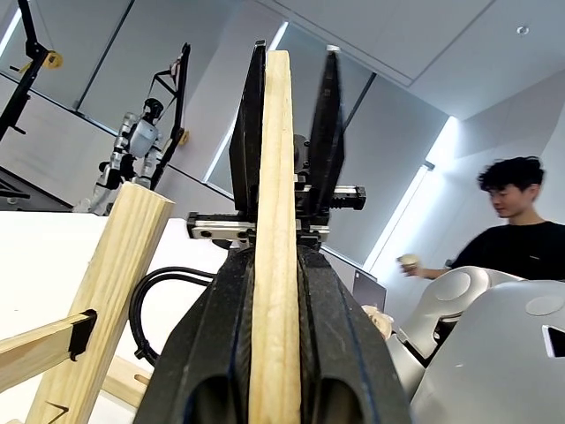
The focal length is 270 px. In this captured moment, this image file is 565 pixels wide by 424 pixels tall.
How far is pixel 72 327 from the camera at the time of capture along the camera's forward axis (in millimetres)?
123

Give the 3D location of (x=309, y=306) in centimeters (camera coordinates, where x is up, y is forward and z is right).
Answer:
(-1.7, 6.1, 0.6)

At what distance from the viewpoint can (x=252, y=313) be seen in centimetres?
6.6

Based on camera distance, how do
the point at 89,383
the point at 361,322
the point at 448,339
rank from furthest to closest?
the point at 448,339
the point at 89,383
the point at 361,322

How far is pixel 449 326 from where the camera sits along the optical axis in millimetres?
252

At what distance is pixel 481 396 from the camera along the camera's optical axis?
0.514 ft

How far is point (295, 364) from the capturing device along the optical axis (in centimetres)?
6.3

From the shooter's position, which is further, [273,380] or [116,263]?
[116,263]

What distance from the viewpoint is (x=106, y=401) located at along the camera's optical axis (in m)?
0.29

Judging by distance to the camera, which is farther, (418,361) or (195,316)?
(418,361)

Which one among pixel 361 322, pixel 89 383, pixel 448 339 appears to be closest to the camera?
pixel 361 322

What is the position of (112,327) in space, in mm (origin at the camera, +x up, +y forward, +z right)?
(-49, 138, -87)

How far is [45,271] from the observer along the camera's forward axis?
0.44 meters

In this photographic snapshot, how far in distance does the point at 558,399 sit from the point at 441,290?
0.16m

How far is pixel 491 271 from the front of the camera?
25.8cm

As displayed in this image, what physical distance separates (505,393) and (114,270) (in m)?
0.22

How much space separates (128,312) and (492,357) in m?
0.22

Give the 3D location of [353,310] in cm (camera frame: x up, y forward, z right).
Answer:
(-1.8, 6.1, 1.6)

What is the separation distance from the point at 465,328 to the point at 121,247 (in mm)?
242

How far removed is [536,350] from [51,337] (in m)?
0.25

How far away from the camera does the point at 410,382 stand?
256mm

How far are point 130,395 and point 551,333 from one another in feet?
1.26
